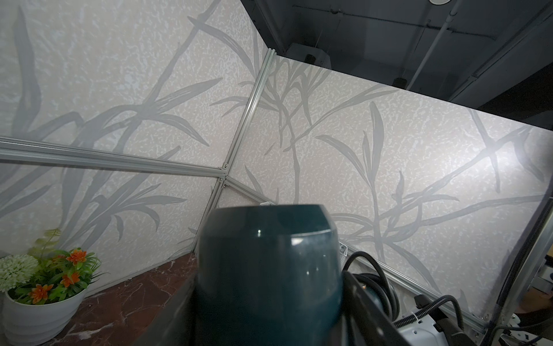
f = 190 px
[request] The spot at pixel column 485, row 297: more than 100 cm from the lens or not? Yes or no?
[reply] no
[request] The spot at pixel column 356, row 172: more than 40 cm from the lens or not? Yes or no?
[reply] yes
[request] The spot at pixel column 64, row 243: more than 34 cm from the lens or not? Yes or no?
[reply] yes
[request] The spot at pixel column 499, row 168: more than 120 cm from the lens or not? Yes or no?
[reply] no
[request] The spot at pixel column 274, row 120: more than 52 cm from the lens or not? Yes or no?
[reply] yes
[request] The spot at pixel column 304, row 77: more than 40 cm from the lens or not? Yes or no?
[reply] yes
